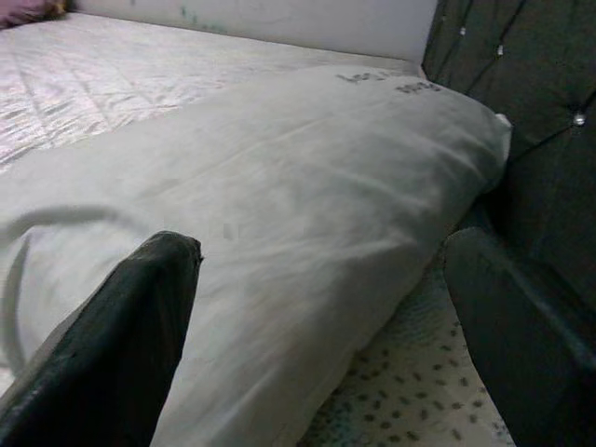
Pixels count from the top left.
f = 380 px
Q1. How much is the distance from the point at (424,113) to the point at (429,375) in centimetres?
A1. 24.8 cm.

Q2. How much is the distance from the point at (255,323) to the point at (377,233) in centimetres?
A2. 11.2 cm.

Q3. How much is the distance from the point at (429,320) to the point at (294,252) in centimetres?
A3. 21.1 cm.

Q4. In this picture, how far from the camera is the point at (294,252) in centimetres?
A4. 20.8 cm.

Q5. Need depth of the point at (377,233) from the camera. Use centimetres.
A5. 25.5 cm.

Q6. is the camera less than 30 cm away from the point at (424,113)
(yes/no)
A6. No.

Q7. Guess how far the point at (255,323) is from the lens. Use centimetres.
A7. 18.1 cm.

